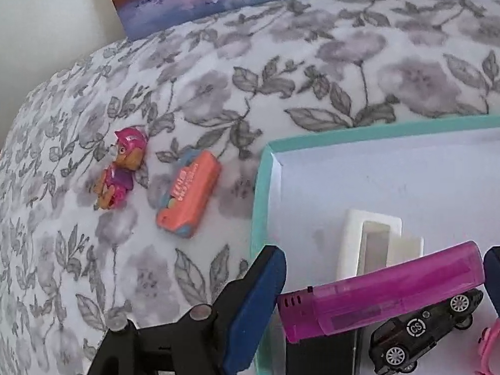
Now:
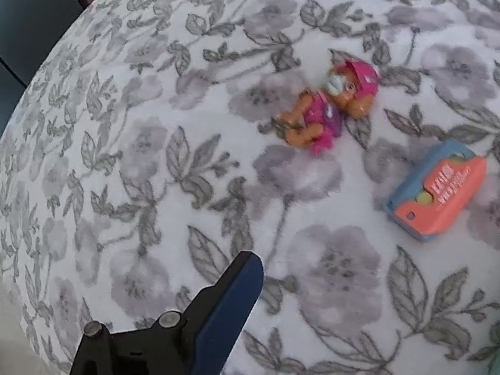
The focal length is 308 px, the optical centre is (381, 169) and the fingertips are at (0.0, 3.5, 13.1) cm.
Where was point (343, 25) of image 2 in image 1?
[130, 105]
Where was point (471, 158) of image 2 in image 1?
[199, 156]
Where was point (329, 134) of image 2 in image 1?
[121, 190]
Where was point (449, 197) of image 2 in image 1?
[184, 193]
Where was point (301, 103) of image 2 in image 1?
[102, 176]
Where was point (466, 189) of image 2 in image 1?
[197, 181]
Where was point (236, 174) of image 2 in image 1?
[89, 245]
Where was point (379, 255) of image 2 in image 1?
[166, 261]
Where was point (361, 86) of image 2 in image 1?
[128, 146]
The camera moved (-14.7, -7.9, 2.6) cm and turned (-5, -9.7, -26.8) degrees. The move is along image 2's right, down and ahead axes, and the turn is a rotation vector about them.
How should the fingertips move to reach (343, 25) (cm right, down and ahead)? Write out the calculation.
In image 1: (130, 105)
Lens distortion: too large to triangulate
Estimated depth ≈ 28.1 cm
Right of the camera ≈ -3.8 cm
Down from the camera ≈ -14.3 cm
Offset = (right, down, depth) - fingertips = (-3.8, -14.3, 28.1) - (0.0, 3.5, 13.1) = (-3.8, -17.8, 15.0) cm
Would closing now pinch that exact spot? no
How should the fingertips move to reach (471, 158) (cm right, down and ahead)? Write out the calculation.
In image 1: (199, 156)
Lens distortion: too large to triangulate
Estimated depth ≈ 20.6 cm
Right of the camera ≈ 6.2 cm
Down from the camera ≈ -0.7 cm
Offset = (right, down, depth) - fingertips = (6.2, -0.7, 20.6) - (0.0, 3.5, 13.1) = (6.2, -4.2, 7.5) cm
Would closing now pinch that exact spot? no
